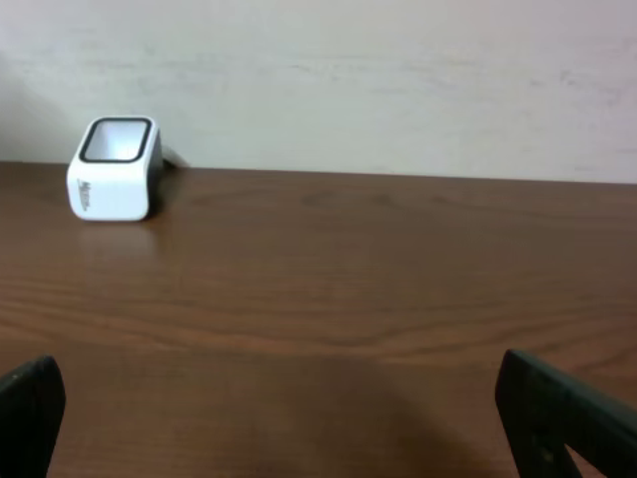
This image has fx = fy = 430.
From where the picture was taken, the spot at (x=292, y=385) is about 29 cm away.
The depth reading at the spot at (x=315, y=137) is 59 cm.
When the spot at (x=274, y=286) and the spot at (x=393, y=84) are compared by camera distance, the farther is the spot at (x=393, y=84).
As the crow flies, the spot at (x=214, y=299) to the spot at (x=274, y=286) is 6 cm.
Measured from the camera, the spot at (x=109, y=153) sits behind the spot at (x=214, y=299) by 10 cm.
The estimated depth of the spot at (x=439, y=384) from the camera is 31 cm.
